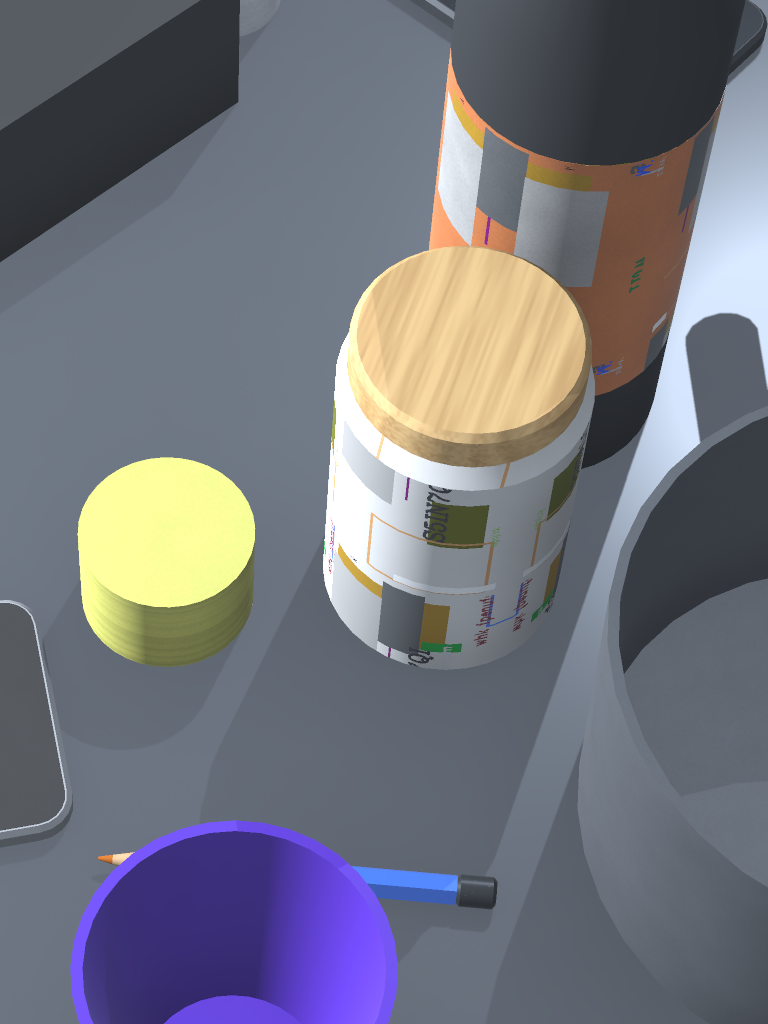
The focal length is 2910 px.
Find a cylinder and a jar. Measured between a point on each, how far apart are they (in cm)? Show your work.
Cylinder: pixel (167, 561), depth ≈ 83.7 cm
Jar: pixel (455, 455), depth ≈ 76.6 cm
Difference across the image ≈ 8.6 cm
Depth difference = 83.7 − 76.6 = 7.1 cm
Distance = √(difference across the image² + depth difference²) = √(8.6² + 7.1²) = 11.2 cm
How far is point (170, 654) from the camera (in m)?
0.852
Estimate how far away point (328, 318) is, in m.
0.930
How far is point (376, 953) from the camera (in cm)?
73.3
